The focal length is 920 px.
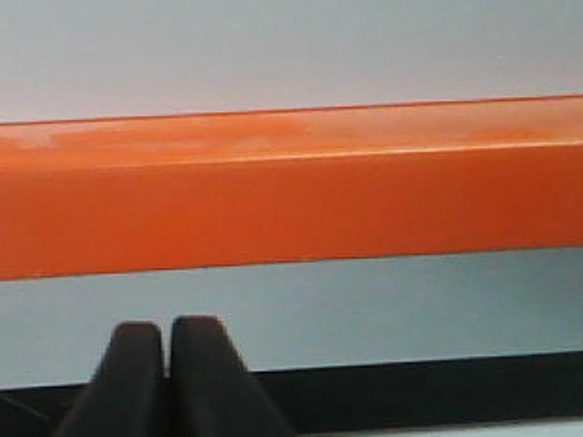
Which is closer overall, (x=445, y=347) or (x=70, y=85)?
(x=70, y=85)

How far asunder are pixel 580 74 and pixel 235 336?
0.09 m

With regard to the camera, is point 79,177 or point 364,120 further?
point 364,120

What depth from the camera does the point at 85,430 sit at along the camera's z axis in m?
0.09

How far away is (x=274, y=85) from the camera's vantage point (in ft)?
0.60

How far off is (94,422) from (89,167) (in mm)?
81

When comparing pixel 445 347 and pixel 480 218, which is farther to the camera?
pixel 445 347

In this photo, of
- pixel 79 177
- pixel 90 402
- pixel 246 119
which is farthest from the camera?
pixel 246 119

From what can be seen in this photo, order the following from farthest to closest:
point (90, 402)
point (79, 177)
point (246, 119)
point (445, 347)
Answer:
point (445, 347) > point (246, 119) > point (79, 177) > point (90, 402)

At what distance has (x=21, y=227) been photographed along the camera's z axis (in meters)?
0.16

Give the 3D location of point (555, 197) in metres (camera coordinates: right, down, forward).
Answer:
(0.049, -0.004, 0.182)

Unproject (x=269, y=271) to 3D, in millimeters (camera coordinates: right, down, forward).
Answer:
(-5, 11, 196)

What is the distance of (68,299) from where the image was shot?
0.626ft

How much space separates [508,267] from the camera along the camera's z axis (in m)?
0.21

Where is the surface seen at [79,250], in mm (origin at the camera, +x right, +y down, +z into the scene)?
(-39, 6, 165)

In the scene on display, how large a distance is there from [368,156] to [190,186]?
1.31 inches

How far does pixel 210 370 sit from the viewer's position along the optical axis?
0.328 feet

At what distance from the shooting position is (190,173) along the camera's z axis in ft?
0.55

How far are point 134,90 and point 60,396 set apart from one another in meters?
0.07

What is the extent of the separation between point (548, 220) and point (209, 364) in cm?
10.0

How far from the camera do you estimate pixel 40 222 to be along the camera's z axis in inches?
6.39

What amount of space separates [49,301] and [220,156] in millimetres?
52

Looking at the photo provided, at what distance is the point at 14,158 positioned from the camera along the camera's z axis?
0.16 m
